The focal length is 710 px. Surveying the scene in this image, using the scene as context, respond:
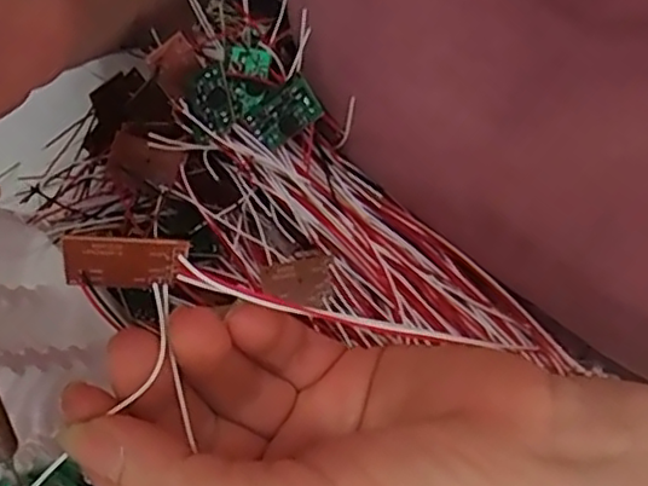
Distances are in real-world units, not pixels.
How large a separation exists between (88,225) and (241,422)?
117 millimetres

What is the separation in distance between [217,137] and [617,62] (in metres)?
0.140

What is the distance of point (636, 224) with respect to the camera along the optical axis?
213 millimetres

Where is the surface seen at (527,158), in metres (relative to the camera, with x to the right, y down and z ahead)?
(0.064, -0.026, 0.227)

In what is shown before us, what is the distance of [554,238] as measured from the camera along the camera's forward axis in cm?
23.4

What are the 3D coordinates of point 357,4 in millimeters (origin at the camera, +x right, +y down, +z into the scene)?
(11, -80, 238)

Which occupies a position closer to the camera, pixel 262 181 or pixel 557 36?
pixel 557 36

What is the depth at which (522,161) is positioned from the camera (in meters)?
0.228

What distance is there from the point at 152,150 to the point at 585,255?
16.1 centimetres

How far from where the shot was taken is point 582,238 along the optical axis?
0.227 metres

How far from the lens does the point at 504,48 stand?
0.704ft

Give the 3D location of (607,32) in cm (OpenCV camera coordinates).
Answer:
(7.6, -5.7, 19.5)

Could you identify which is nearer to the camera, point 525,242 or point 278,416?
point 278,416

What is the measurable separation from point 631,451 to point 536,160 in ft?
0.310

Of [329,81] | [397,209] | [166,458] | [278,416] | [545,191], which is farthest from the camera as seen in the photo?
[397,209]

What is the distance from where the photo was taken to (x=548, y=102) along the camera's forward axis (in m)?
0.214

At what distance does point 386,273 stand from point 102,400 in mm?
128

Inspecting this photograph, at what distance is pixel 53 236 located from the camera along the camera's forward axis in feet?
0.893

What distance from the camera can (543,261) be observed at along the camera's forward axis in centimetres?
24.2

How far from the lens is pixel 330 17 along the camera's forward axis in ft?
0.808

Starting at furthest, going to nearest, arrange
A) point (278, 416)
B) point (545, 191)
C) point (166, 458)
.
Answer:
point (545, 191)
point (278, 416)
point (166, 458)

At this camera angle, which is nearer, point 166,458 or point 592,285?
point 166,458

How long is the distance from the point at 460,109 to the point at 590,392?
9.8 centimetres
